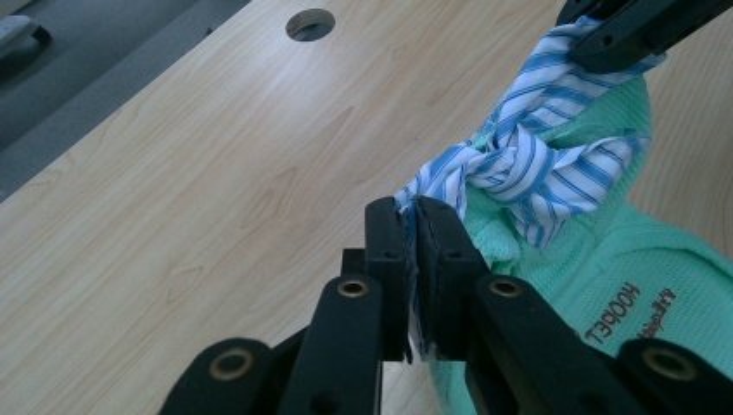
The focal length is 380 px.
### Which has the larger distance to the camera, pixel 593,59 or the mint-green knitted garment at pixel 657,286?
the mint-green knitted garment at pixel 657,286

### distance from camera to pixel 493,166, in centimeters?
10.0 centimeters

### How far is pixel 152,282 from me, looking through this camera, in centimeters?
25.9 centimeters

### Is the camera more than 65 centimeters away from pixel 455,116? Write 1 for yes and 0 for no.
0

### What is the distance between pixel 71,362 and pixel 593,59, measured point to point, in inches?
12.7 inches

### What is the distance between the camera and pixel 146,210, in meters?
0.288 meters

